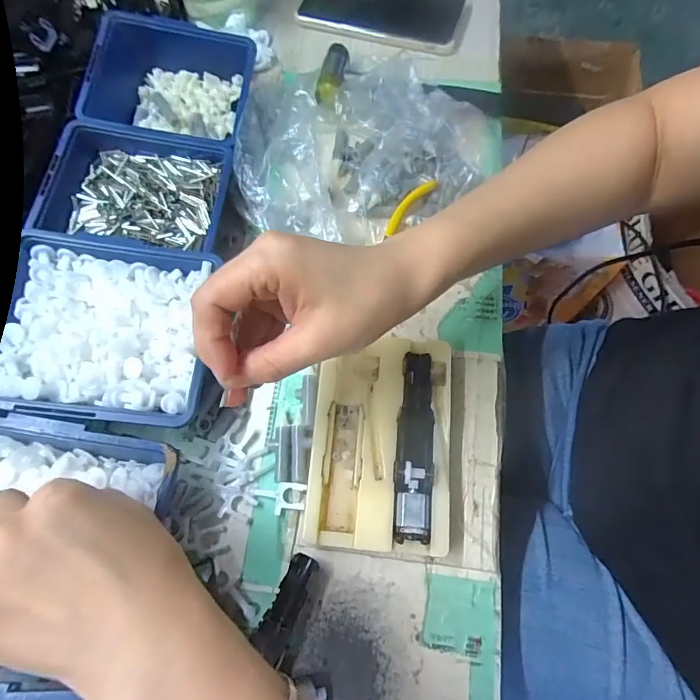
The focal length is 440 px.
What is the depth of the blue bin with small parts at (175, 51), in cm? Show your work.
Edge pixels: (88, 62), (247, 93)
Physical size ≈ 13.8 cm
Apparent size = sqrt((247 - 88)^2 + (93 - 62)^2) = 162 px
Depth = focal length * physical size / apparent size = 440 * 13.8 / 162 = 37.5 cm
